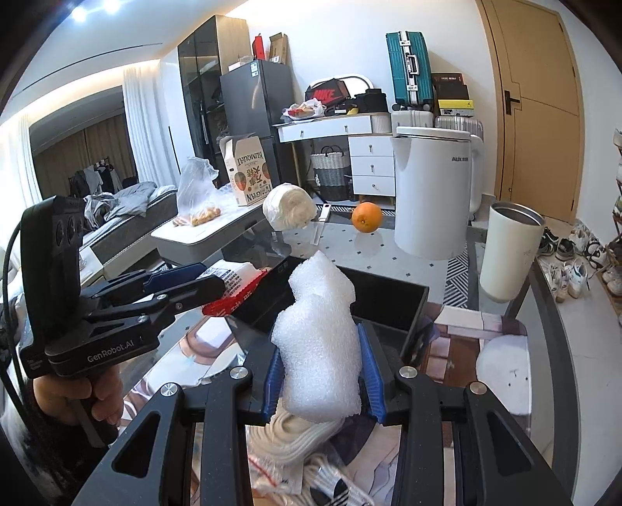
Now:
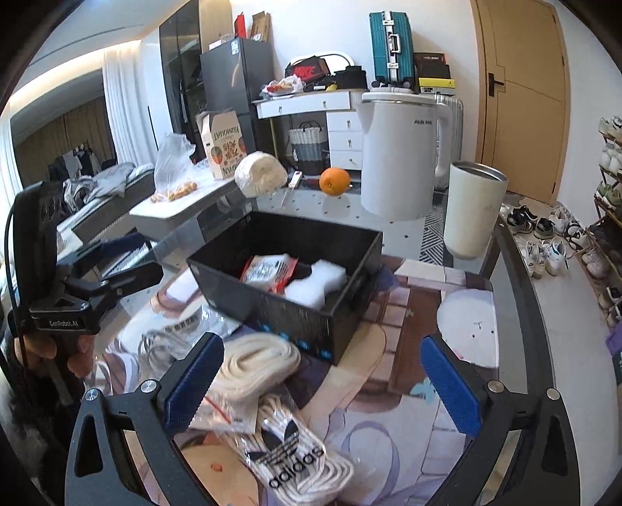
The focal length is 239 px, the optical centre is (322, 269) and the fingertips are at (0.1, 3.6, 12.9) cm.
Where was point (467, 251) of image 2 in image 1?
[504, 296]
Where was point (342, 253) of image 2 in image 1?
[389, 308]
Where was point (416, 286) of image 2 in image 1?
[456, 335]
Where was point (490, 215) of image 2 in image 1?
[528, 259]
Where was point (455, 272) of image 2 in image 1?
[491, 317]
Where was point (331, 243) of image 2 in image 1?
[377, 297]
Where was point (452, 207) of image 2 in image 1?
[491, 251]
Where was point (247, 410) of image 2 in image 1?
[292, 471]
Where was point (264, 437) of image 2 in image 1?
[312, 494]
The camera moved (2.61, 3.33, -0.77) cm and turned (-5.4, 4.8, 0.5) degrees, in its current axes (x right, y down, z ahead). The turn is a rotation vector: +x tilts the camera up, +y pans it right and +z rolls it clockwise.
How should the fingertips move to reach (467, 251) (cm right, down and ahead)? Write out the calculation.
Match in image 1: (504, 296)
Lens distortion: too large to triangulate
Depth by eye ≈ 29.3 cm
Right of the camera ≈ 20.5 cm
Down from the camera ≈ -2.6 cm
From the fingertips = (right, down, depth) - fingertips = (20.5, -2.6, 29.3) - (0.1, 3.6, 12.9) = (20.4, -6.2, 16.4) cm
Is that point where the fingertips would close? no
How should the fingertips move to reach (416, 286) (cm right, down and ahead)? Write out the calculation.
Match in image 1: (456, 335)
Lens distortion: too large to triangulate
Depth by eye ≈ 27.3 cm
Right of the camera ≈ 11.4 cm
Down from the camera ≈ 2.0 cm
From the fingertips = (right, down, depth) - fingertips = (11.4, 2.0, 27.3) - (0.1, 3.6, 12.9) = (11.3, -1.6, 14.4) cm
Is that point where the fingertips would close? no
